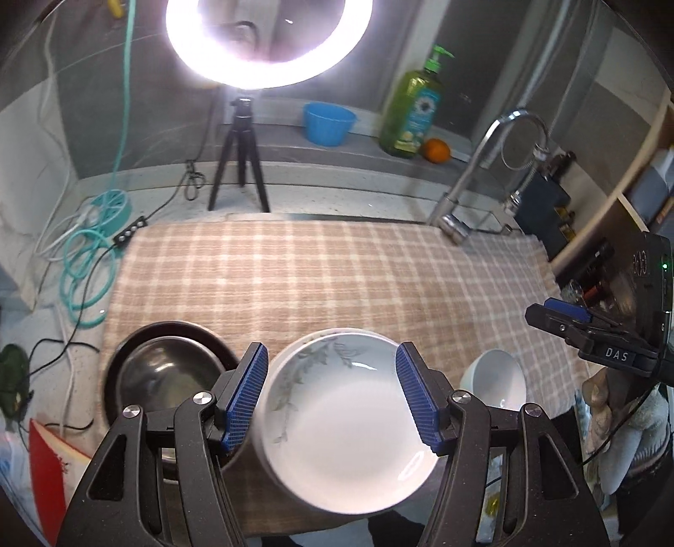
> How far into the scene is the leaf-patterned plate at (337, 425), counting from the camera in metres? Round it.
about 0.23 metres
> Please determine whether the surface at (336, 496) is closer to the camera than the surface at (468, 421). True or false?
false
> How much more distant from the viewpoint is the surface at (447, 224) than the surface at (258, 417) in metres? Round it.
about 0.28 metres
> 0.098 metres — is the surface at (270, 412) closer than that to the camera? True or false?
false
